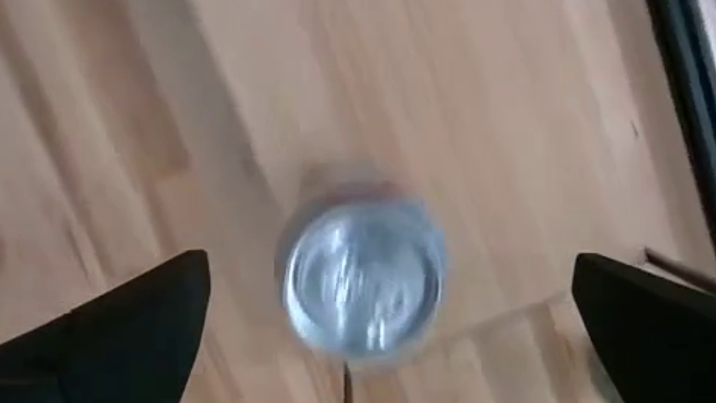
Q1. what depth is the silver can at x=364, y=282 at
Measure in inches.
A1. 6.7 inches

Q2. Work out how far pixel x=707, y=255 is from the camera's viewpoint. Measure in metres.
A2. 0.345 metres

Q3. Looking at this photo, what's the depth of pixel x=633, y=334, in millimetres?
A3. 87 millimetres

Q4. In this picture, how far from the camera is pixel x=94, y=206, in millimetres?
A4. 330 millimetres

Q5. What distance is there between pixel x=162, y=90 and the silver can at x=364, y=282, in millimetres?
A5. 220 millimetres

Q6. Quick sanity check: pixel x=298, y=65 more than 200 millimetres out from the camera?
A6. Yes

